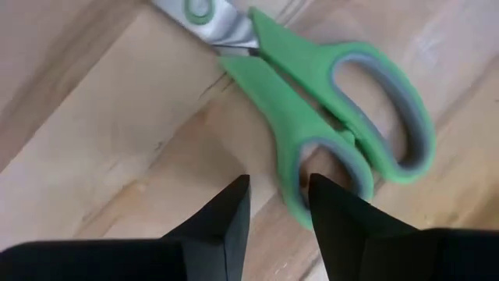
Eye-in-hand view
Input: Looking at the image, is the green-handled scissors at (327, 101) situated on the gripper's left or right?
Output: Right.
